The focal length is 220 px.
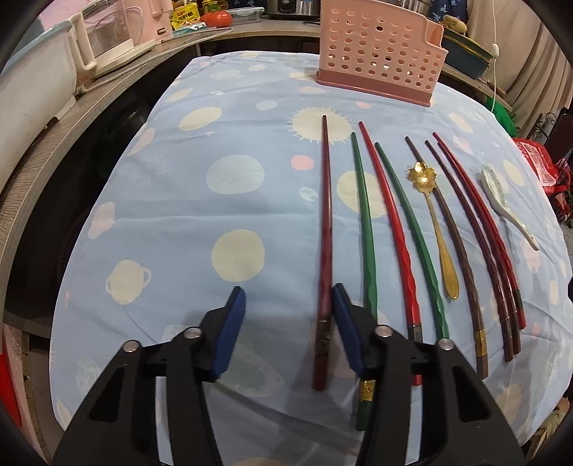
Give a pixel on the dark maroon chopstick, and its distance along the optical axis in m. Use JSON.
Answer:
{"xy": [325, 229], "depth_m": 0.145}

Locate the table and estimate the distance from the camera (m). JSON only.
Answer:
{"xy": [161, 222], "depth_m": 0.149}

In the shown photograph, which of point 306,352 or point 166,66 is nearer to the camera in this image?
point 306,352

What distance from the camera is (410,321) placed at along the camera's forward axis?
0.11 meters

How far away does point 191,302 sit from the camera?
12.1cm

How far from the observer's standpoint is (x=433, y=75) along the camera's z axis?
0.21 meters

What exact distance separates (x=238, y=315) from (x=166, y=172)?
149 mm

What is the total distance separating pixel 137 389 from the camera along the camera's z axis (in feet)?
0.14

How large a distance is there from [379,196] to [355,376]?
12.9 cm

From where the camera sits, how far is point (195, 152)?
0.19m

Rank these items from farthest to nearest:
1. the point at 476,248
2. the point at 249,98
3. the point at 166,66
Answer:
the point at 166,66, the point at 249,98, the point at 476,248

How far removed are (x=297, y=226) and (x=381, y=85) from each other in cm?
26.2

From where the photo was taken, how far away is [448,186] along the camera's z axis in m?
0.17

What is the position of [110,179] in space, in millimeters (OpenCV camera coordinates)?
(-200, -60, 184)

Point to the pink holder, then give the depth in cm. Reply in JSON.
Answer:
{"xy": [380, 54], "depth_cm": 20.1}

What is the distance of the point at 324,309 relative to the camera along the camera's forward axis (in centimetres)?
11.8

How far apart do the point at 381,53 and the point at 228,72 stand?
9.61 inches

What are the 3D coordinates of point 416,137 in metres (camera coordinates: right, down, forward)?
(0.147, -0.108, 0.203)

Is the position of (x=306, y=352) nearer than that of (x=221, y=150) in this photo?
Yes

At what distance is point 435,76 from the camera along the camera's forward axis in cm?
20.6
